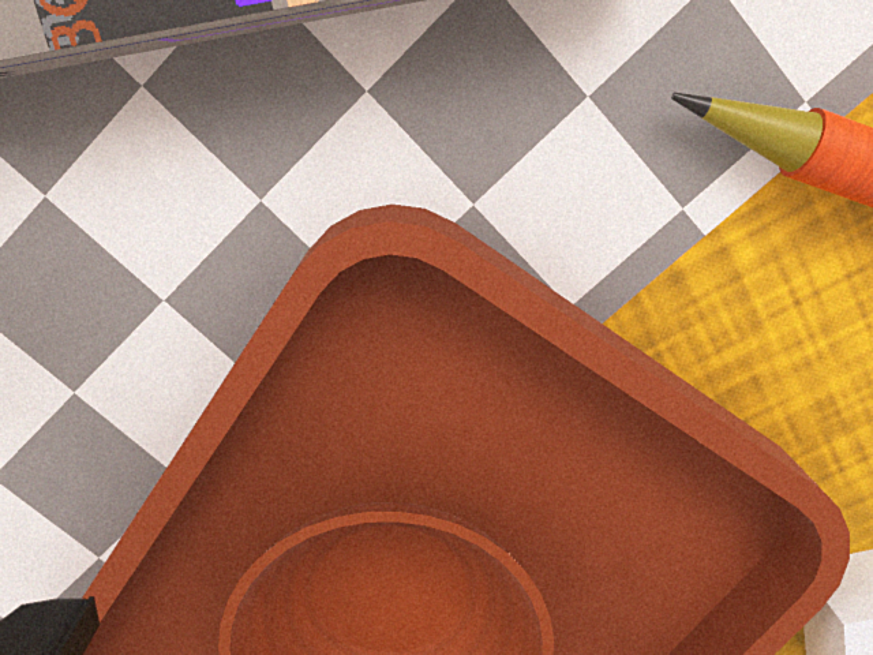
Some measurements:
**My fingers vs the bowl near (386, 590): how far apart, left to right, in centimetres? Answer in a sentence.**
The left/right gap between the gripper fingers and the bowl near (386, 590) measures 2.4 cm left.

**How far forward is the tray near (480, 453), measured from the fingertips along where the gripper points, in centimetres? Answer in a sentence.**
For the fingertips to be even with the tray near (480, 453), the arm must advance 11.3 cm.

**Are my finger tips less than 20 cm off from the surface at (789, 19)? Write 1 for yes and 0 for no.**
1

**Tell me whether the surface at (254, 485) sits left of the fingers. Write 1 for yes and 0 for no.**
1

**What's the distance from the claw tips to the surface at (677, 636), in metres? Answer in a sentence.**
From the end effector fingertips to the surface at (677, 636) it is 0.171 m.

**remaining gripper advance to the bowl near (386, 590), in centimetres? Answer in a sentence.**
Ignoring sideways offset, the bowl near (386, 590) is ahead of the fingertips along the gripper's pointing direction by 10.7 cm.

